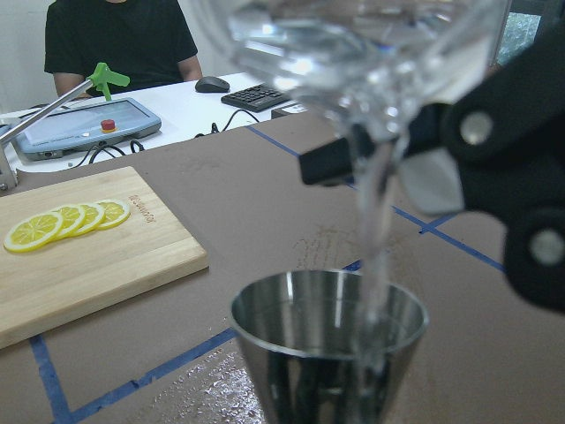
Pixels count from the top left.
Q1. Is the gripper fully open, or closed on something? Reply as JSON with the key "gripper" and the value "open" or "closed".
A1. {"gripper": "closed"}

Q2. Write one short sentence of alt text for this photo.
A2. A robot gripper holds a clear glass vessel over a shiny metal cup on a brown table, with lemon slices on a board nearby.

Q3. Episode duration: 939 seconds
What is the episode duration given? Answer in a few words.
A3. 939 seconds

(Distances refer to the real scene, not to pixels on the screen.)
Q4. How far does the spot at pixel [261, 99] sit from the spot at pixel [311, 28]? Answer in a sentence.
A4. My estimate is 109.9 cm.

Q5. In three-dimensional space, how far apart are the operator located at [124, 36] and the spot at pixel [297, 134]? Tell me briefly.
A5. Roughly 101.2 cm in a straight line.

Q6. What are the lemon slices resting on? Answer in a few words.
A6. A wooden cutting board

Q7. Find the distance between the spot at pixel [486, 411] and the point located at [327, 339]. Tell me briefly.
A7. 15.8 cm

